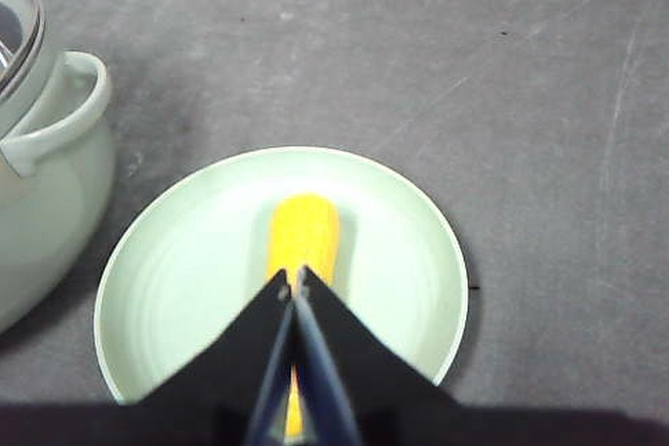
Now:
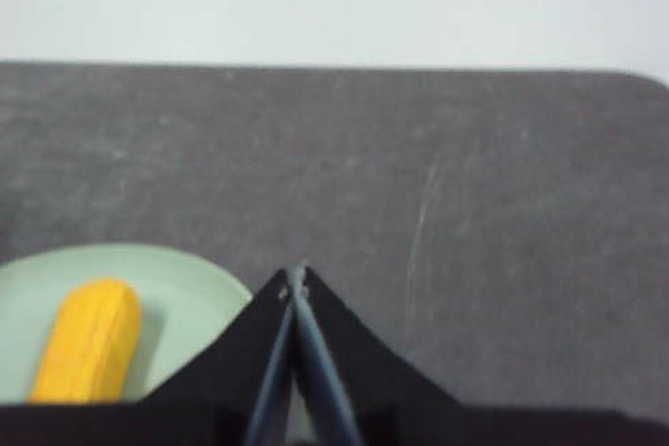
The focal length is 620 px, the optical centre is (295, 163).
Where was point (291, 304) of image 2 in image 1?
on the gripper
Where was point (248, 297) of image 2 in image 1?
[442, 216]
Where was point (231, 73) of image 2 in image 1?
out of view
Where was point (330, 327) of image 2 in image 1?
on the gripper
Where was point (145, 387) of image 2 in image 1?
[349, 293]
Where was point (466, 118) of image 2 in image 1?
out of view
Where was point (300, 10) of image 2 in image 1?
out of view
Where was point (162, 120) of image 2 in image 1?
out of view
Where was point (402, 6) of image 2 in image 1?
out of view
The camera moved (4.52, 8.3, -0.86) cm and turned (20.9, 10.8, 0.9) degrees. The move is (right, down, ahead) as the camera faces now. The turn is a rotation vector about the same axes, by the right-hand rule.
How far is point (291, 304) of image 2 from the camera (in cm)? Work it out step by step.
In image 1: it moves with the camera, so can't triangulate
Depth ≈ 11.2 cm
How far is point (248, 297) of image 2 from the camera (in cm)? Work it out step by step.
In image 1: (442, 216)
Lens distortion: small
Corrected for the turn = (442, 216) rotated by (-20.9, -10.8, -0.9) degrees = (333, 456)
Parallax in y = 456 - 297 = 159 px
Pixels from centre = 456 - 163 = 293 px
Depth = (focal length · move down - pixels from centre · move ahead) / parallax = (620 · 8.3 - 293 · (-0.86)) / 159 = (5146 - (-251.98)) / 159 = 5397.98 / 159 = 33.9 cm
